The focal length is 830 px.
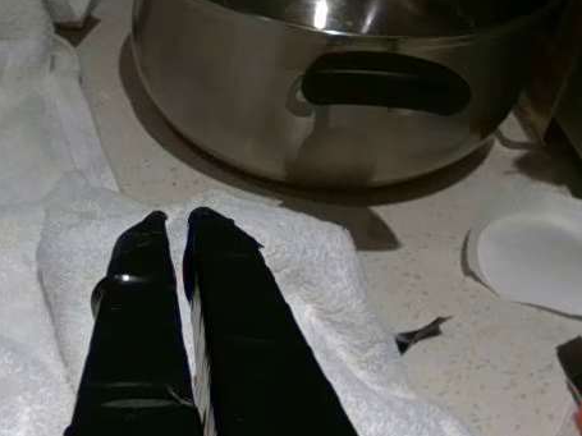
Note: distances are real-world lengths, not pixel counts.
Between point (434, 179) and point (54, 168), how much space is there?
8.83 inches

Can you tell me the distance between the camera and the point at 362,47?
0.41m

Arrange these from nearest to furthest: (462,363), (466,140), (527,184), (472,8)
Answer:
(462,363), (466,140), (527,184), (472,8)

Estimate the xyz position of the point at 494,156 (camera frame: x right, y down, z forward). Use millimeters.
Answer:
(121, -36, 548)

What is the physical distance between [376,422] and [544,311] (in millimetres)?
154

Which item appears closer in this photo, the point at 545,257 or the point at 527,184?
the point at 545,257

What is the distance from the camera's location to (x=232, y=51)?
0.43 meters

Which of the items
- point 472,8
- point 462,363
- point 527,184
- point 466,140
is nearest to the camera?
point 462,363

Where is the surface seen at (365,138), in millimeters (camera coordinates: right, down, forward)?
(36, -39, 445)

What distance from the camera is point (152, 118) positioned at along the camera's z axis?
20.83 inches

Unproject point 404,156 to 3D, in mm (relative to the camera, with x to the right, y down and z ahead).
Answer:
(57, -31, 458)

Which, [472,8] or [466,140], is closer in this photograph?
[466,140]

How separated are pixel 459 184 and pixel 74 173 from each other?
0.23 metres

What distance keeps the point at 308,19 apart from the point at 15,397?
353 mm

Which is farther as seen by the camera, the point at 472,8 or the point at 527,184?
the point at 472,8

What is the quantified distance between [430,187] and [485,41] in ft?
0.35

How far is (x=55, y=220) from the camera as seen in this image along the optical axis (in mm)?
397

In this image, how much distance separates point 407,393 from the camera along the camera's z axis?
0.34 meters

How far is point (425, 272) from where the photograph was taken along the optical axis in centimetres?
45.4

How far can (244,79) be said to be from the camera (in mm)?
438

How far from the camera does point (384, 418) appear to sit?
327mm

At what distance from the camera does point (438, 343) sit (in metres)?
0.41

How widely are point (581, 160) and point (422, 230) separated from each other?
0.13m
